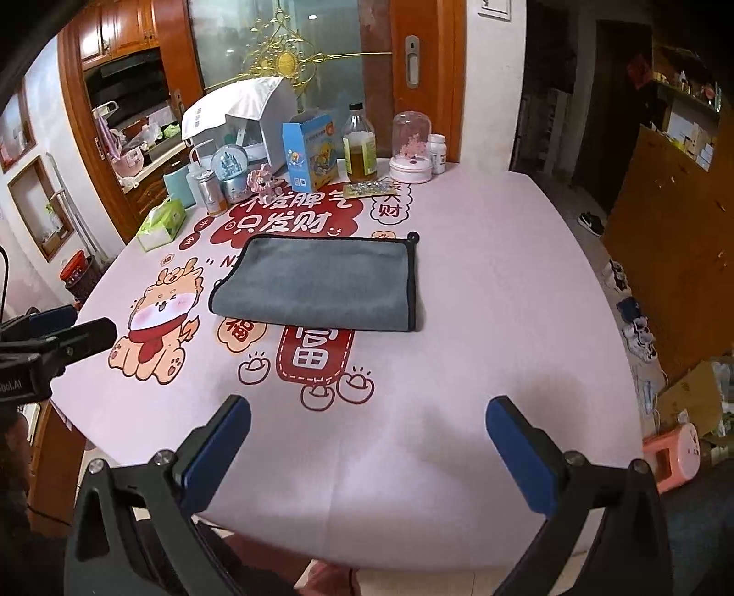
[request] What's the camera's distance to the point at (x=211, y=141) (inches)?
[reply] around 21.6in
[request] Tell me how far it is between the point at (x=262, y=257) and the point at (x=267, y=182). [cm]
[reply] around 24.8cm
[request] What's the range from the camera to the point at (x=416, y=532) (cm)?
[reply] around 21.1cm
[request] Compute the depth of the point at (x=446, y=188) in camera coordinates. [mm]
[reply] around 598mm
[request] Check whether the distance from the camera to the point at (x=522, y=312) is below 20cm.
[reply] no
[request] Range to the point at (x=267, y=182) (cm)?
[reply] around 57.3cm
